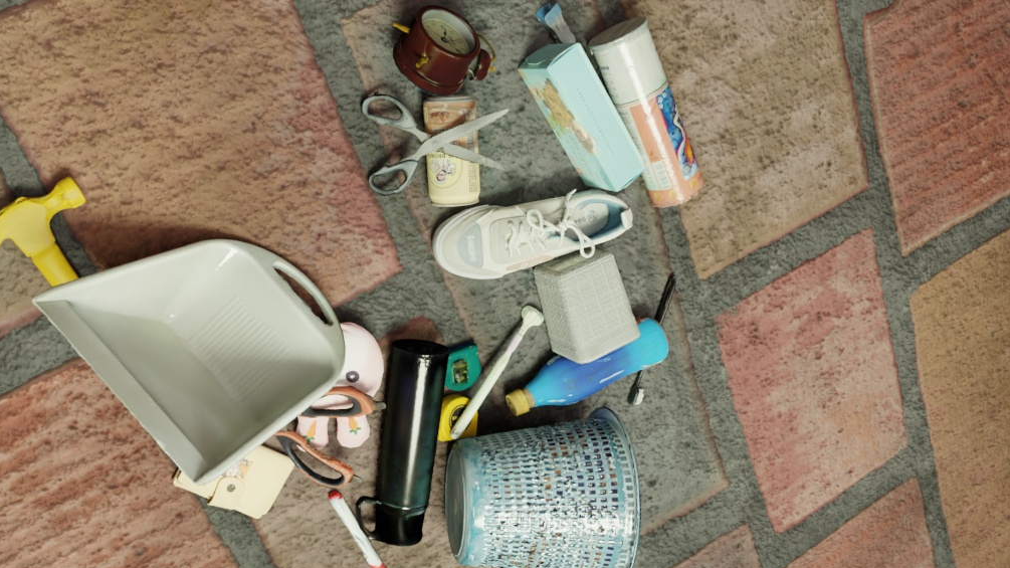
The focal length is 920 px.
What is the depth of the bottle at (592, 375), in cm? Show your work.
Edge pixels: (506, 403), (665, 336)
Real span parallel to the image plane ≈ 21.9 cm
Apparent span = √((665 − 506)² + (403 − 336)²) = 173 px
Depth = focal length × real span ÷ apparent span = 920 × 21.9 ÷ 173 = 116.5 cm
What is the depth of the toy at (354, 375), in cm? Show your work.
Edge pixels: (368, 331), (316, 447)
Real span parallel to the image plane ≈ 14.5 cm
Apparent span = √((368 − 316)² + (447 − 331)²) = 127 px
Depth = focal length × real span ÷ apparent span = 920 × 14.5 ÷ 127 = 105.0 cm
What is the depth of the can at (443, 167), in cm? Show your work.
Edge pixels: (449, 96), (455, 207)
Real span parallel to the image plane ≈ 12.3 cm
Apparent span = √((455 − 449)² + (207 − 96)²) = 111 px
Depth = focal length × real span ÷ apparent span = 920 × 12.3 ÷ 111 = 101.9 cm
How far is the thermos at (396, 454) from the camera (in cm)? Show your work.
Edge pixels: (421, 339), (384, 543)
Real span parallel to the image plane ≈ 24.4 cm
Apparent span = √((421 − 384)² + (543 − 339)²) = 207 px
Depth = focal length × real span ÷ apparent span = 920 × 24.4 ÷ 207 = 108.4 cm
